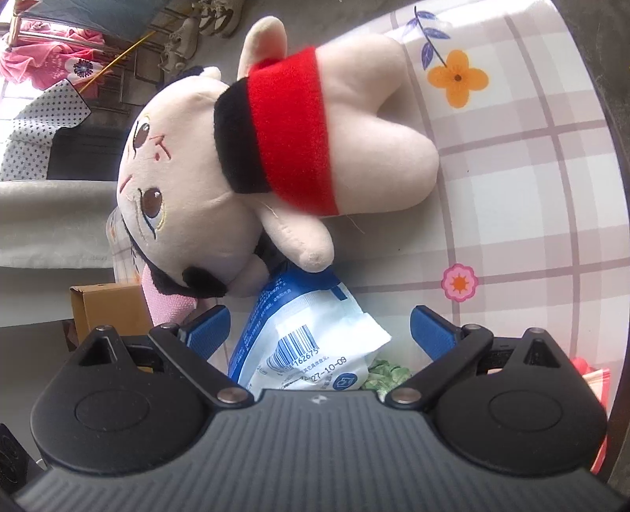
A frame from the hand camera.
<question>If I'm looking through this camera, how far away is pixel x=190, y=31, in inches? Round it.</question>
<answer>40</answer>
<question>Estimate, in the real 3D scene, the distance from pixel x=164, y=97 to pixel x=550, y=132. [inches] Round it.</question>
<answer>9</answer>
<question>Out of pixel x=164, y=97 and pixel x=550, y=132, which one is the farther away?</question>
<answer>pixel x=164, y=97</answer>
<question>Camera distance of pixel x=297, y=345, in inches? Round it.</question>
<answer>6</answer>
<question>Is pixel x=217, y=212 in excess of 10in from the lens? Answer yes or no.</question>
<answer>No.</answer>
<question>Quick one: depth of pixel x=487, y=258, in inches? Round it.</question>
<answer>5</answer>
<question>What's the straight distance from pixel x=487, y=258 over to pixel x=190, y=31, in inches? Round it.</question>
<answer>59</answer>
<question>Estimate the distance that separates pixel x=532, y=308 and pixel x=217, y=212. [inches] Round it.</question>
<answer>7</answer>
